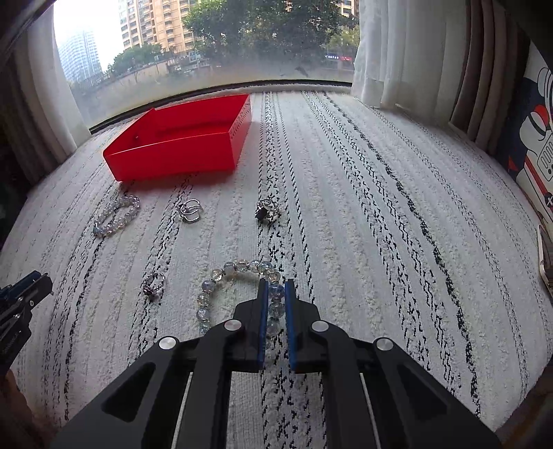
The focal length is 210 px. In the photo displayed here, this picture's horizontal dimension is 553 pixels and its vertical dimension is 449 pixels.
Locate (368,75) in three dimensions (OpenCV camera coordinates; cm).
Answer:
(22.7, -37.5, 37.9)

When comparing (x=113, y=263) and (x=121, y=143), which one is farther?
(x=121, y=143)

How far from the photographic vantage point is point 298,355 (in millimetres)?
69

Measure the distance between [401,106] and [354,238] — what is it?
0.502 m

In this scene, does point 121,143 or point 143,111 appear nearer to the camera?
point 121,143

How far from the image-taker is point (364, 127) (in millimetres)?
337

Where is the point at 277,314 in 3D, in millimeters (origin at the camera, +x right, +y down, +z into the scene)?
(1, 60, 142)

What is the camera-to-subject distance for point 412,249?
169 millimetres

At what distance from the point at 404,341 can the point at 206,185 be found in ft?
0.826

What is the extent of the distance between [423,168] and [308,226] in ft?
0.730

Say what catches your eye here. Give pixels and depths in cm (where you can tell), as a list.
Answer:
- red plastic tray (180, 149): 22.4 cm
- clear round-bead bracelet (238, 287)
- white striped rug (363, 225): 19.0 cm

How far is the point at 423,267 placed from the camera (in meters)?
0.156

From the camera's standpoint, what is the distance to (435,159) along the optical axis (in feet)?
0.906

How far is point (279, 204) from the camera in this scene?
0.212 m

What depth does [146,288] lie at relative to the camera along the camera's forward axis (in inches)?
5.68

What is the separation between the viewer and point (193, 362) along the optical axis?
0.064 m

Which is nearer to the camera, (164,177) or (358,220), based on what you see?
(358,220)

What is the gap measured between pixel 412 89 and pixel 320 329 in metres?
0.599
